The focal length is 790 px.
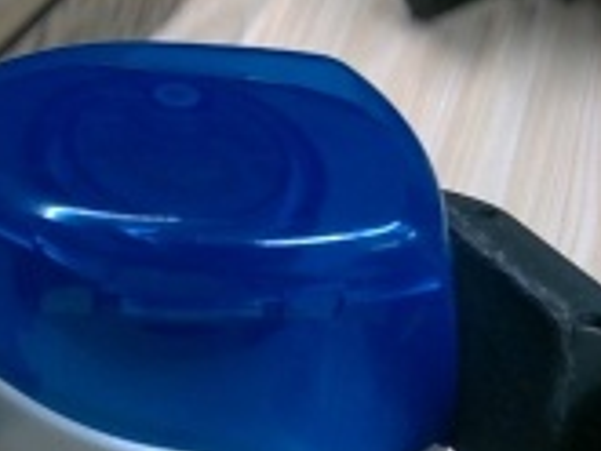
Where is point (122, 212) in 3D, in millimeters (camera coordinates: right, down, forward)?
(-16, -1, 70)

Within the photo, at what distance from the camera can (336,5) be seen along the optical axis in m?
0.382

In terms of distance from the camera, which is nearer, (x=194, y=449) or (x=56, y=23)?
(x=194, y=449)

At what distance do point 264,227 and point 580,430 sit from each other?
0.114ft

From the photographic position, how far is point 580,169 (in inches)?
13.92

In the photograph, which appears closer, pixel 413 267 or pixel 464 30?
pixel 413 267

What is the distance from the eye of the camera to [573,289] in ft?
0.274

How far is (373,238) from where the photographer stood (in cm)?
7.5

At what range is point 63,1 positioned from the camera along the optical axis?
0.217 metres

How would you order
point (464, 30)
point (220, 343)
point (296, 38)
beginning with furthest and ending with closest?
1. point (464, 30)
2. point (296, 38)
3. point (220, 343)

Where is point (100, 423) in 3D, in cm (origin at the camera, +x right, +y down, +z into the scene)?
(-1.8, 1.8, 7.1)

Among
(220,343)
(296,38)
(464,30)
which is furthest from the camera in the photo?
(464,30)

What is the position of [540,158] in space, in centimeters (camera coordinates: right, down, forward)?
(9.5, -2.8, 35.1)

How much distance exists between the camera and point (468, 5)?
409mm

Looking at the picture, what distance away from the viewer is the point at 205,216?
0.072 m

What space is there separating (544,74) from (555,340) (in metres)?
0.331

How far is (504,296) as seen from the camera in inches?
3.40

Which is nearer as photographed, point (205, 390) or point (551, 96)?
point (205, 390)

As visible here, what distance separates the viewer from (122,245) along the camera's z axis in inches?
2.71

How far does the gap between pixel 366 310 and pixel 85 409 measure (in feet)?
0.089

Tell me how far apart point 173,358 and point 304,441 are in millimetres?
15

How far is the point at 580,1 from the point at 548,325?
396 mm
